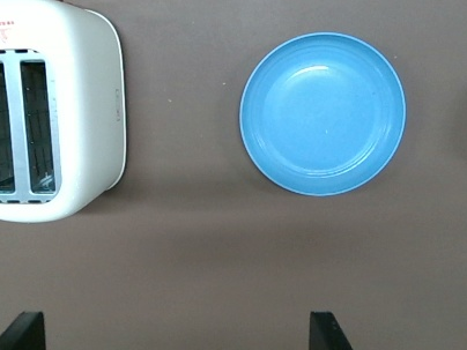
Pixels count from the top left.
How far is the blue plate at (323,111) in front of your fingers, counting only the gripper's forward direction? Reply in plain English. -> 403 mm or so.
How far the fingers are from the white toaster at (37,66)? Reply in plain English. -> About 350 mm straight-line.
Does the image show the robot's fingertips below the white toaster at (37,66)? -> Yes.
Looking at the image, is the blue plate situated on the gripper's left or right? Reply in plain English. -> My answer: right.
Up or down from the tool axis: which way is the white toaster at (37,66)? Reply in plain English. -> Move up.
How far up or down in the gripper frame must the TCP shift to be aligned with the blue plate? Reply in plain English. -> Shift 77 mm up to line up.
